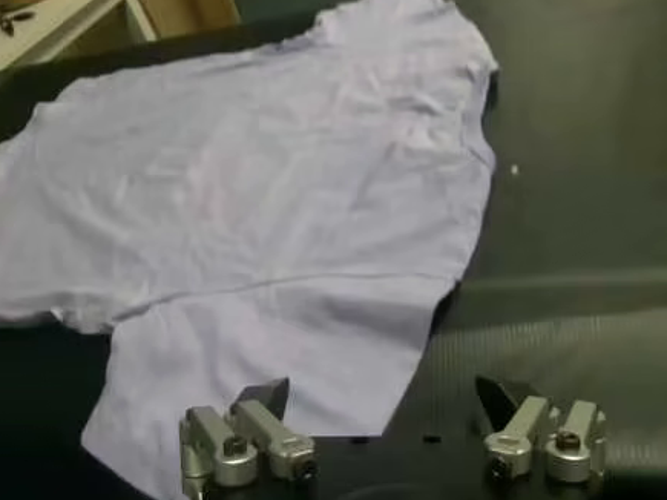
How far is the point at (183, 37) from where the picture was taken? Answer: 695 mm
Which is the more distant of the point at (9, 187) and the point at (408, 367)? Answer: The point at (9, 187)
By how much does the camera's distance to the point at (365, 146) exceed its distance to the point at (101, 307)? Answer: 71 mm
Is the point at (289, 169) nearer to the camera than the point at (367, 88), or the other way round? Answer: The point at (289, 169)
